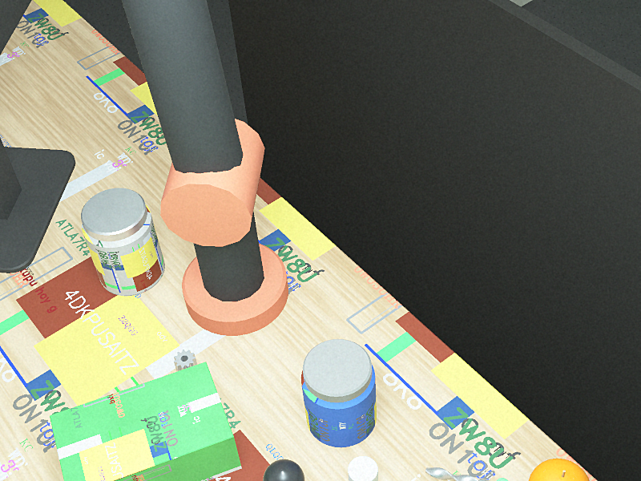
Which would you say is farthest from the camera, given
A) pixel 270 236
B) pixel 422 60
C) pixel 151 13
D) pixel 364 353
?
pixel 422 60

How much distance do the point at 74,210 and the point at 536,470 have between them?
0.69 m

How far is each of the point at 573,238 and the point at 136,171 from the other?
24.70 inches

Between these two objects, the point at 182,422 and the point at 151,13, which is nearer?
the point at 151,13

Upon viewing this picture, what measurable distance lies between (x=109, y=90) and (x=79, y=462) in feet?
2.18

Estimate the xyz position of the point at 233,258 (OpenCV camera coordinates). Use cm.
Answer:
(-9.6, 2.0, 107.7)

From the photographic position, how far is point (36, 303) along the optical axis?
1.19 m

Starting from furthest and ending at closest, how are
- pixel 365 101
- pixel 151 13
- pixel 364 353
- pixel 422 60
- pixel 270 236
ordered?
pixel 365 101 > pixel 422 60 > pixel 270 236 > pixel 364 353 > pixel 151 13

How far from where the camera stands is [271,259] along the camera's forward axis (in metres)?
1.17

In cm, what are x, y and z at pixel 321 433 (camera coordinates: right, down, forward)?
(0.1, 20.1, 101.8)

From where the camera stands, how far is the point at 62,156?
135.3 centimetres

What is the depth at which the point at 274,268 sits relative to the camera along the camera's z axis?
1.16 meters

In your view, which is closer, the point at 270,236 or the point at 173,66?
the point at 173,66

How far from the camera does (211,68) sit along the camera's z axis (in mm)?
901

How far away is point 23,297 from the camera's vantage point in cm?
120.2

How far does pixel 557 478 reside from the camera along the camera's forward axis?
0.94 metres

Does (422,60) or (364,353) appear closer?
(364,353)

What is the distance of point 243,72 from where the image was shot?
2039 millimetres

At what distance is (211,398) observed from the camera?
3.307ft

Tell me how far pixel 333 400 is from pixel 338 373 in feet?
0.09

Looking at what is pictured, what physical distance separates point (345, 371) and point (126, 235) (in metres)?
0.31

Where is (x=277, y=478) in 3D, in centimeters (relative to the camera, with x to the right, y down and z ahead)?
(-4.3, 23.7, 97.1)

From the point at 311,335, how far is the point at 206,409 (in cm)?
18.3
